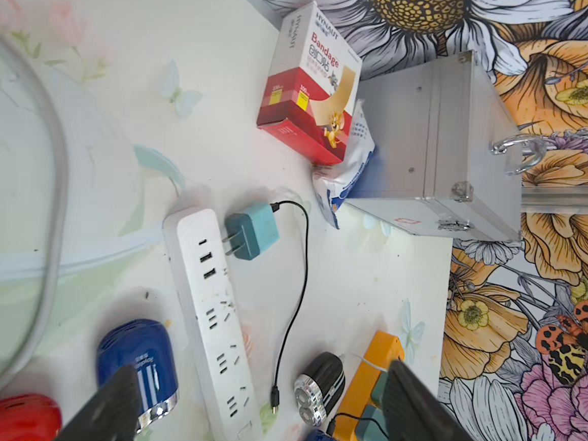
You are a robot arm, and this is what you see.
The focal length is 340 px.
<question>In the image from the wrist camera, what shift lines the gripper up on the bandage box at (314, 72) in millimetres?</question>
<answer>52 right and 30 up</answer>
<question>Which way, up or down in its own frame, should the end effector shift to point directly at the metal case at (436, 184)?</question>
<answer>down</answer>
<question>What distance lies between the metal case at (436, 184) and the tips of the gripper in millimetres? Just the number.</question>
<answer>328</answer>
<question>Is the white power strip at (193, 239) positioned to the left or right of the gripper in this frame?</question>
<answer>left</answer>
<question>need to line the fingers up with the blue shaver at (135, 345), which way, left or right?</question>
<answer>left</answer>
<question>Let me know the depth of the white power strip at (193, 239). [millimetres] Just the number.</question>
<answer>283</answer>
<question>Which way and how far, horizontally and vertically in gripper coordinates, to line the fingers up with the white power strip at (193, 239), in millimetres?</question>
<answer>60 left and 73 down</answer>
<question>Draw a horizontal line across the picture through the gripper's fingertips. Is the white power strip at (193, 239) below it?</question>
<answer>no</answer>
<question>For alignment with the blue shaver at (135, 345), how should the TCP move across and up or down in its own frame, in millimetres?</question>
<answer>93 left and 115 down</answer>
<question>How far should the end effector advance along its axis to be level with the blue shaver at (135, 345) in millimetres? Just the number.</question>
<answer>110</answer>
